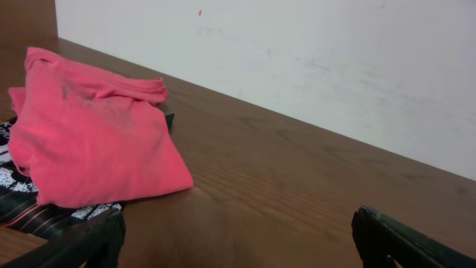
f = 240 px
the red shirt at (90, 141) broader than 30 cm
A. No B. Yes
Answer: A. No
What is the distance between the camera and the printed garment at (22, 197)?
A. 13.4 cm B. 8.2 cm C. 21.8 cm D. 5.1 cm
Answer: C. 21.8 cm
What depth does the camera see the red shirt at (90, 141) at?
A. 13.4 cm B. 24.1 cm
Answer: B. 24.1 cm
